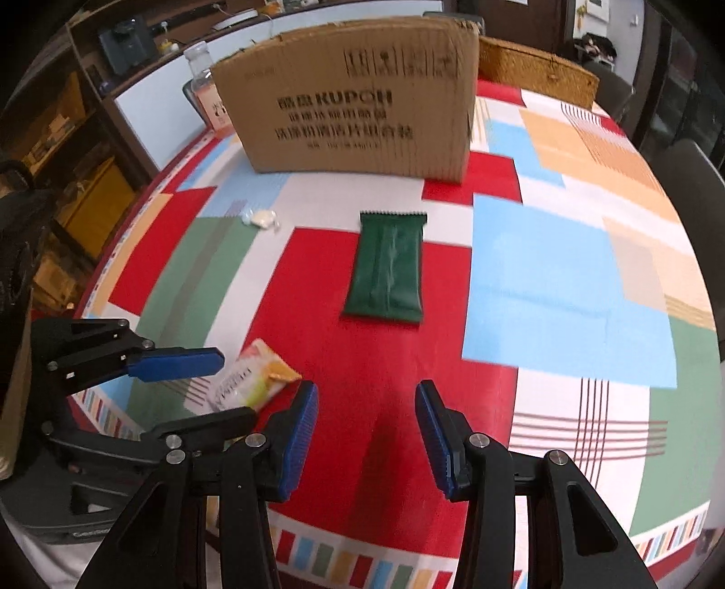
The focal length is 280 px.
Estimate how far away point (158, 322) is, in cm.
21.6
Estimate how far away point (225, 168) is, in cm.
31.7
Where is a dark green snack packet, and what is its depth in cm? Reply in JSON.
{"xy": [386, 275], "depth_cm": 19.2}
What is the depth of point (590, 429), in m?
0.132
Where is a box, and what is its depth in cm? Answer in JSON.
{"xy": [381, 94], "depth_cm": 17.0}
